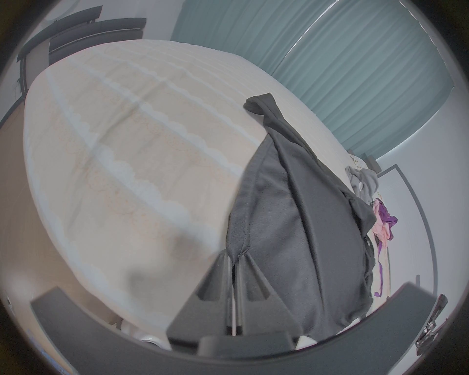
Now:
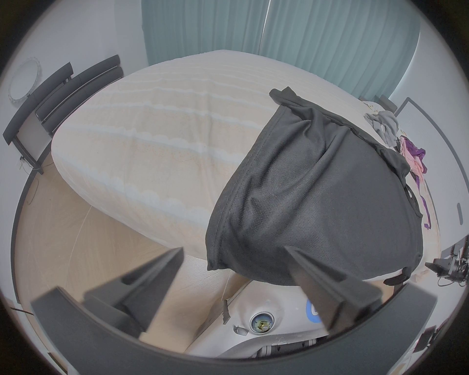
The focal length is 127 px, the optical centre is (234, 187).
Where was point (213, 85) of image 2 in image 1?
[181, 75]
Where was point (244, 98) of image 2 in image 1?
[202, 98]
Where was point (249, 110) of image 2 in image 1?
[193, 112]
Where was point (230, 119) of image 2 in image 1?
[158, 115]
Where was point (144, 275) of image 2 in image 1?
on the gripper
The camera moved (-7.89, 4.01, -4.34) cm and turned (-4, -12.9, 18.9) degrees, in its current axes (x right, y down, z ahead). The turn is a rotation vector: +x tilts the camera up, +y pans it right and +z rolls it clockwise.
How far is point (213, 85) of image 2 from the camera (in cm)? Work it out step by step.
In image 1: (181, 75)
Lens distortion: too large to triangulate
Depth by eye ≈ 24.0 cm
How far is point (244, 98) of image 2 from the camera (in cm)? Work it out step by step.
In image 1: (202, 98)
Lens distortion: too large to triangulate
Depth by eye ≈ 22.1 cm
